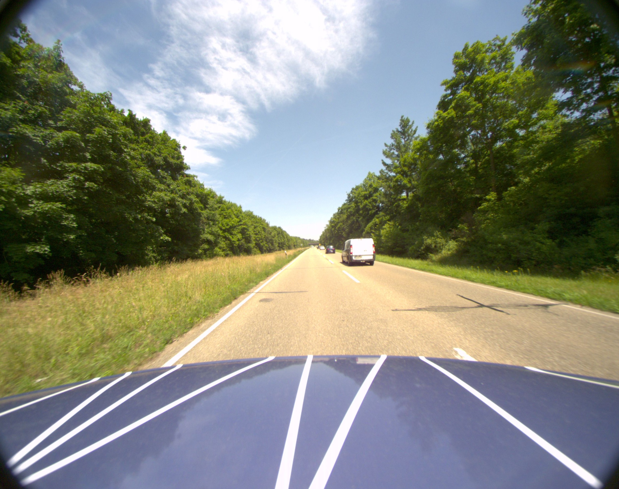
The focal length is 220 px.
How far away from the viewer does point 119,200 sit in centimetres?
1632

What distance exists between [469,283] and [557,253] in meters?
4.53

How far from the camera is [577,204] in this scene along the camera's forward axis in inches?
383

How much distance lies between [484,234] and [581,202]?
3.60 meters

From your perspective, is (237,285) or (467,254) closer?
(237,285)

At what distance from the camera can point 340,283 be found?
9.18 metres

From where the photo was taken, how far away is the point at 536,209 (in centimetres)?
1091

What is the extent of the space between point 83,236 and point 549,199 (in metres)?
22.8

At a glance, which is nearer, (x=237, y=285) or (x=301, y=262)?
(x=237, y=285)

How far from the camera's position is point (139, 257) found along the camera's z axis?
17.7 metres

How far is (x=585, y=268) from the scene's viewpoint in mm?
8186

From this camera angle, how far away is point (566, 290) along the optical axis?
6182mm

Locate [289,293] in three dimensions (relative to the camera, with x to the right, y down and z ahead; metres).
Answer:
(-0.78, 1.65, 7.80)

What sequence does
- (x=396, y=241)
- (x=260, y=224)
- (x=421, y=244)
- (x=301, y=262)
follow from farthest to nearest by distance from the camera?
(x=260, y=224) → (x=396, y=241) → (x=301, y=262) → (x=421, y=244)

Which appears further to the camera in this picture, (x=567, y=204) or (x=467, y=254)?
(x=467, y=254)

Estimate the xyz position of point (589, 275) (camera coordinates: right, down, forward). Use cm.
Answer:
(1005, 103, 785)

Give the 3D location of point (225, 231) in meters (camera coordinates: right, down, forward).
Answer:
(-18.13, -3.39, 46.40)

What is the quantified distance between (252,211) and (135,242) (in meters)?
53.5

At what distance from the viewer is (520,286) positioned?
651cm

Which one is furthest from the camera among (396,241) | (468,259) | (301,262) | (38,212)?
(396,241)

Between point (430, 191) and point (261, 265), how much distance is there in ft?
53.2

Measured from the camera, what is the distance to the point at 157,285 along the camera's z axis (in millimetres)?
6796

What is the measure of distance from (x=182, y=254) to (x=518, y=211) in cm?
2983
